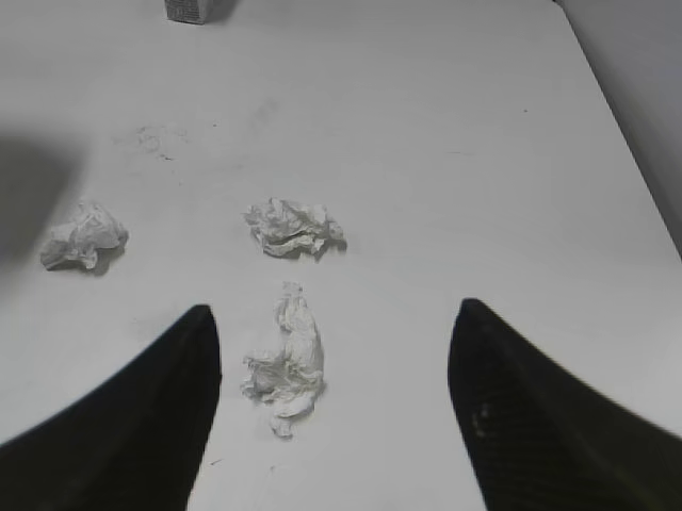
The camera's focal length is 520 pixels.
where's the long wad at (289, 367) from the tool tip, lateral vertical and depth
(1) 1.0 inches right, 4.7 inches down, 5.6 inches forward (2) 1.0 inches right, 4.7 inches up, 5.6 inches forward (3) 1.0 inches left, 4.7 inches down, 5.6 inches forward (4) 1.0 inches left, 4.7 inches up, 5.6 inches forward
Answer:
(3) 1.0 inches left, 4.7 inches down, 5.6 inches forward
